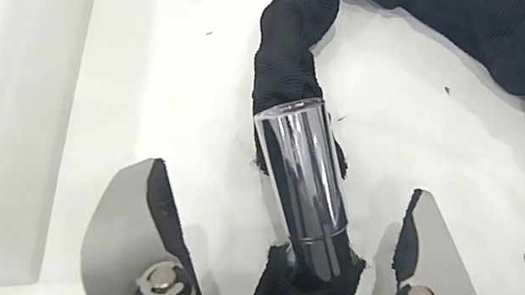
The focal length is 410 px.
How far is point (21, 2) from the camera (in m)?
0.15
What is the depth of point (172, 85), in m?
0.18
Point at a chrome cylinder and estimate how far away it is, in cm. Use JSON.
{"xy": [294, 134], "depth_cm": 11.0}
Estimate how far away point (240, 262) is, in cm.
14.5
